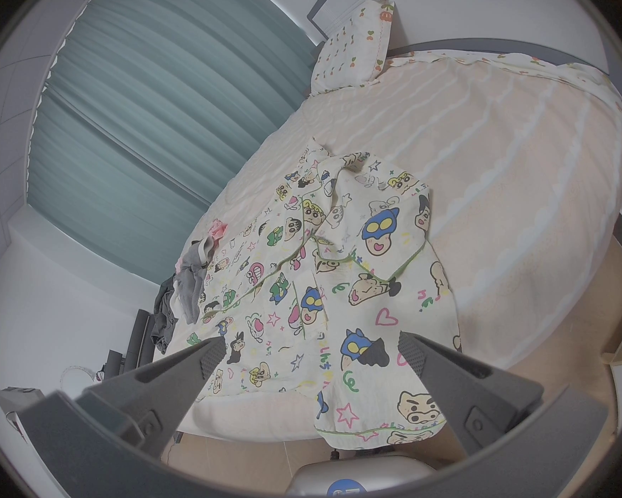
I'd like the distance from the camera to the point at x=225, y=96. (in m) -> about 1.089m
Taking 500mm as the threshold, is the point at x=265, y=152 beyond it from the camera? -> yes
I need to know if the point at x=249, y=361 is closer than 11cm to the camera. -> no
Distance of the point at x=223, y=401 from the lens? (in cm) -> about 25.8cm
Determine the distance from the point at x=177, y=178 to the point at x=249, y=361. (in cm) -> about 180.7cm
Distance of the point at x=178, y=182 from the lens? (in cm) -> about 142.3cm
